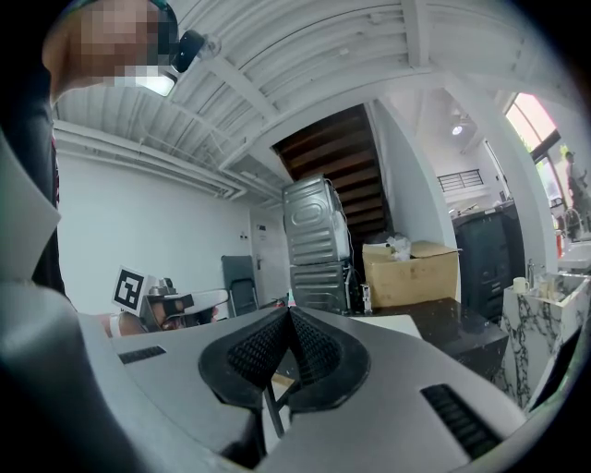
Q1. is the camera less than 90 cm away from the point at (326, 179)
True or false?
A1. false

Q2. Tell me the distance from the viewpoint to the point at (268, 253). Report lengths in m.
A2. 3.182 m

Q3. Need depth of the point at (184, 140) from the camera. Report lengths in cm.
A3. 135.9 cm

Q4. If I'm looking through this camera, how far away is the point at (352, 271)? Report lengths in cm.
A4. 121.9 cm

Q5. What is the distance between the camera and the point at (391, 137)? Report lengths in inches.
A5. 43.9 in

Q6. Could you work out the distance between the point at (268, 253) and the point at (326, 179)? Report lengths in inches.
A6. 91.1 in

